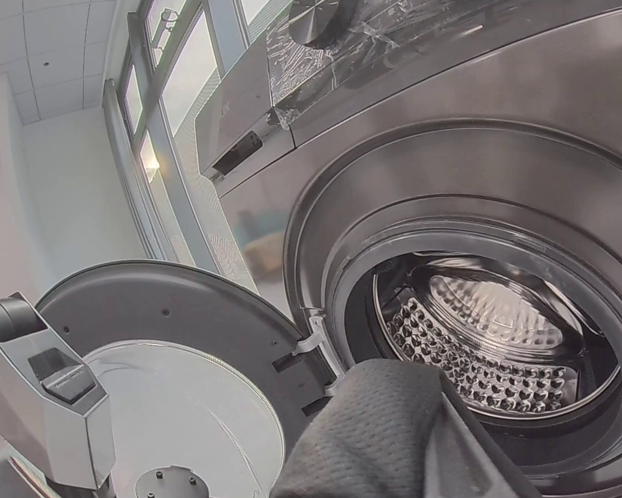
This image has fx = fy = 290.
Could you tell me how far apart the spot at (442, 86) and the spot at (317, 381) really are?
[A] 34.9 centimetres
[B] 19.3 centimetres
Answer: A
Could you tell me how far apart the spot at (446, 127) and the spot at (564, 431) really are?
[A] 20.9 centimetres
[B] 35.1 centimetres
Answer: B
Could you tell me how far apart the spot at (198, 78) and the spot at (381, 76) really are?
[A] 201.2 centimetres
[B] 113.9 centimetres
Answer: A
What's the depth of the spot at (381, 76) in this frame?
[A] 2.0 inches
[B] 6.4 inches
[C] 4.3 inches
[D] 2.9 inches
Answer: B
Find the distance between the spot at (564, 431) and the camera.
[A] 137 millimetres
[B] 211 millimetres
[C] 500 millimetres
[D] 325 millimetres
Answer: B
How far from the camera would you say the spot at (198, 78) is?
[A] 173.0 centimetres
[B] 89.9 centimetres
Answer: A
